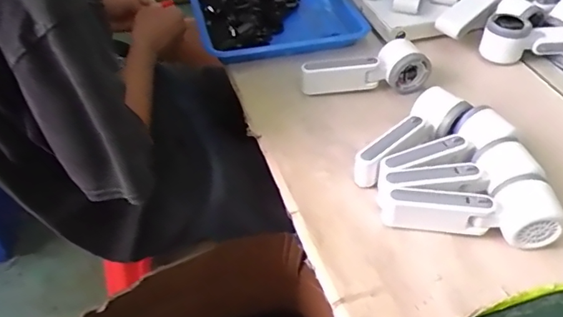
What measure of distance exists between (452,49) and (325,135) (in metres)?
0.28

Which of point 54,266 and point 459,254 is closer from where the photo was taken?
point 459,254

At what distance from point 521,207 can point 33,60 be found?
1.619ft

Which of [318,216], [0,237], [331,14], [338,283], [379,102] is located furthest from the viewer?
[0,237]

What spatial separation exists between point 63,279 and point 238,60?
0.88 metres

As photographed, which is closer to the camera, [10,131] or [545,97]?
[10,131]

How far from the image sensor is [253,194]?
0.88 m

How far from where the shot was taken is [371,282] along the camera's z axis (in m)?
0.47

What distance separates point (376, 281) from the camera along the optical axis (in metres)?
0.47

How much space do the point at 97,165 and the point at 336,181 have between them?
0.28 meters

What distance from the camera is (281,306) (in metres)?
1.01

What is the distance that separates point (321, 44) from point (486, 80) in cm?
24.2

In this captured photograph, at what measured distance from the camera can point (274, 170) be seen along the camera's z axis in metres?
0.57

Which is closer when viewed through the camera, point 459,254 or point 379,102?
point 459,254

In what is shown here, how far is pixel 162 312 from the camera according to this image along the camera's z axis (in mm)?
894

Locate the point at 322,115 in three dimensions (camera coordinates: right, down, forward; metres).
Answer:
(0.053, -0.056, 0.649)

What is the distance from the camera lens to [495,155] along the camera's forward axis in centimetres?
52.5

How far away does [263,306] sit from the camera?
99.7 centimetres

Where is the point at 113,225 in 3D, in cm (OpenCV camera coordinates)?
(-23.8, 9.5, 71.2)

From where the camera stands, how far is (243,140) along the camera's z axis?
87.4 cm

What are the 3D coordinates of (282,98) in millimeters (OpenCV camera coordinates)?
(1, -80, 664)

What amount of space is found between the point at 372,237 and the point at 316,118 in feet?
0.64

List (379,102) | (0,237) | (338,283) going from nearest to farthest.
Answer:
(338,283), (379,102), (0,237)
